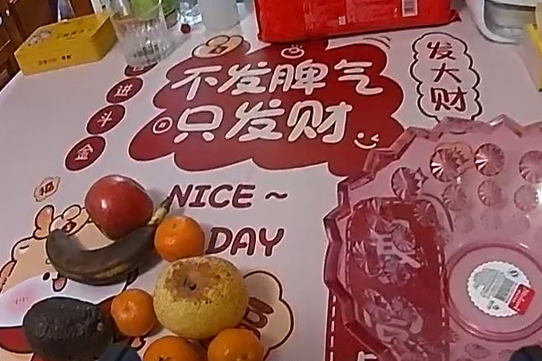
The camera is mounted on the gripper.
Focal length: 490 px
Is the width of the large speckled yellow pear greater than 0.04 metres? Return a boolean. true
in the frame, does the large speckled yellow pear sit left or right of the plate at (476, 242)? left
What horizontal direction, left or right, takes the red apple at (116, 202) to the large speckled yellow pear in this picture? right
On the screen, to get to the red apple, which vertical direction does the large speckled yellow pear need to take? up
